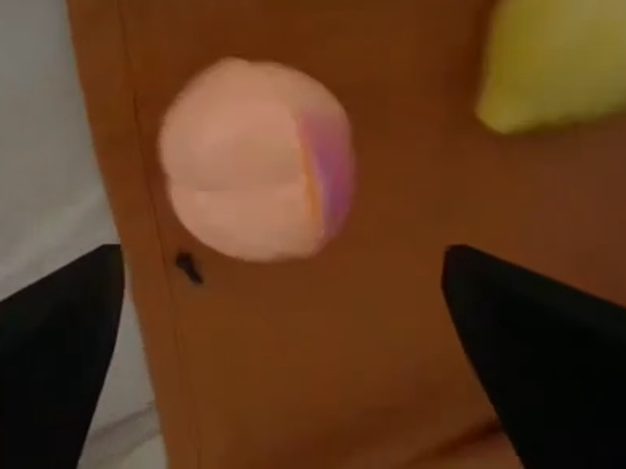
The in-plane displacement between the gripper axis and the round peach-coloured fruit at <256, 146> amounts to 6 mm to the left and 23 mm up.
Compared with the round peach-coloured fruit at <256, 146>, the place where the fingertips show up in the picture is lower.
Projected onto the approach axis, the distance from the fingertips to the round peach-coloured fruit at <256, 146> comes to 17 mm.
